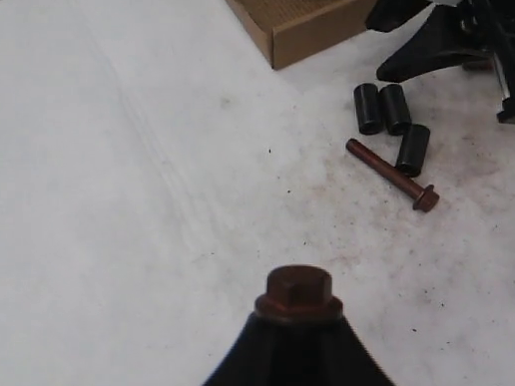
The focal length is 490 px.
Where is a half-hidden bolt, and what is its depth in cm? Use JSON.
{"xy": [424, 197], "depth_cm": 31.7}
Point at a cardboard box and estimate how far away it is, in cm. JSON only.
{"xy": [291, 25], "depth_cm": 35.1}
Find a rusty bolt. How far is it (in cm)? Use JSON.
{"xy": [298, 295], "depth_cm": 10.3}
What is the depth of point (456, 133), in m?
0.35
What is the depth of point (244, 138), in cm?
35.8
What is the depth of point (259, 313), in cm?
10.7
